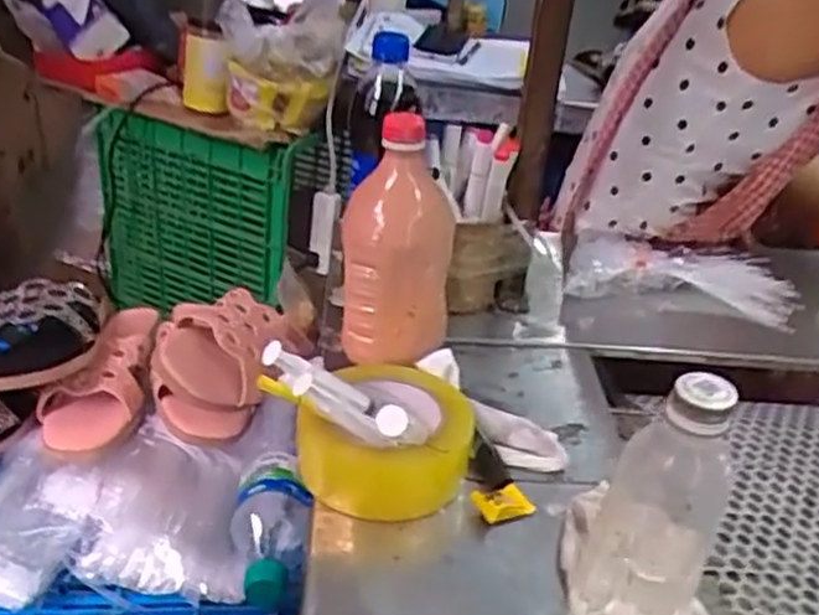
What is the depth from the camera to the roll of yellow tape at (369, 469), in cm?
61.6
